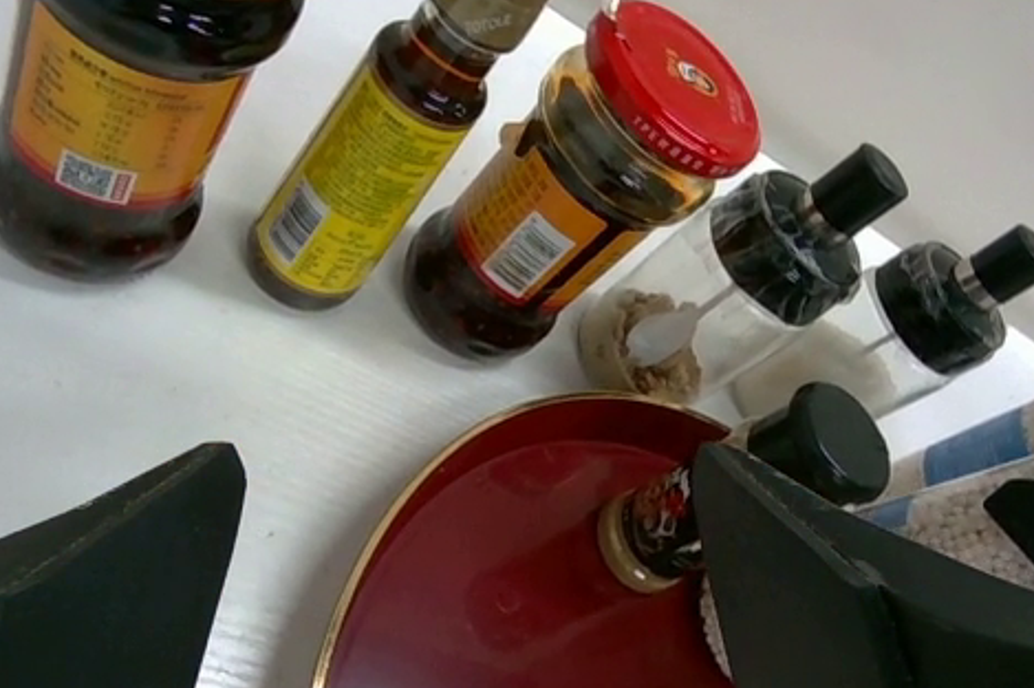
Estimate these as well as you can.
[INFO] the red-lidded jar @ (642, 117) - width: 5.6 centimetres.
[INFO] depth at the small dark black-capped bottle @ (823, 442): 25.7 centimetres.
[INFO] the red-lidded jar @ (642, 117) tip-to-tip length: 14.1 centimetres.
